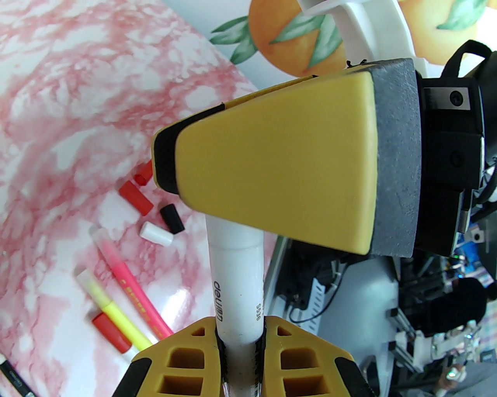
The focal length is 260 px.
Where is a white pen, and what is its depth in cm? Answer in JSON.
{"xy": [235, 244], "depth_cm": 6.2}
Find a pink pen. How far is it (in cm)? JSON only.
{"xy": [126, 280], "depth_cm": 20.7}
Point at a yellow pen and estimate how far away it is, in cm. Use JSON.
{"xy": [87, 279], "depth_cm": 18.5}
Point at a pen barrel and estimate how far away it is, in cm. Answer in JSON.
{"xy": [149, 313], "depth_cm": 20.8}
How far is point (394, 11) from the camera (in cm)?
7.7
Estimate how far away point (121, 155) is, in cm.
26.1
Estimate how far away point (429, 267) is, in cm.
267.3
